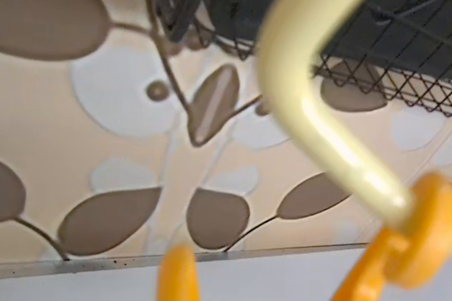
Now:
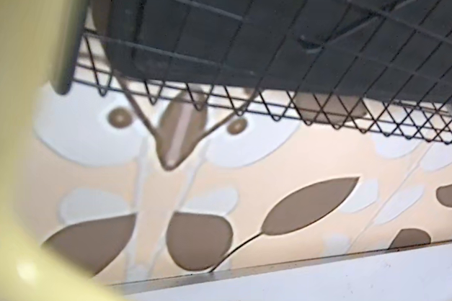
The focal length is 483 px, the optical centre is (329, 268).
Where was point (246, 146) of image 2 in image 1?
[272, 128]
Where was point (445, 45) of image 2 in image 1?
out of view
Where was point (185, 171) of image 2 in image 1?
[212, 148]
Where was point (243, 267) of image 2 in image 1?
[256, 249]
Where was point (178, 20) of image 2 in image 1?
out of view
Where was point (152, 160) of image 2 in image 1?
[182, 135]
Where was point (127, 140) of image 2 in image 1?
[161, 113]
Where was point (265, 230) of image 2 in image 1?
[280, 213]
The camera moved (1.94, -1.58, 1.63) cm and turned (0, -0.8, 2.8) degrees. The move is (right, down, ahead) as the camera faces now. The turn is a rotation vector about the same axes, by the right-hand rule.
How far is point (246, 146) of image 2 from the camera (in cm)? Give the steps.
Same point in image 1: (272, 128)
Lens distortion: small, but non-square pixels can throw off triangulation
Depth ≈ 40.8 cm
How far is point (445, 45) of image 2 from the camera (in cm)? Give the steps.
Same point in image 1: out of view, so can't triangulate
Depth ≈ 15.0 cm
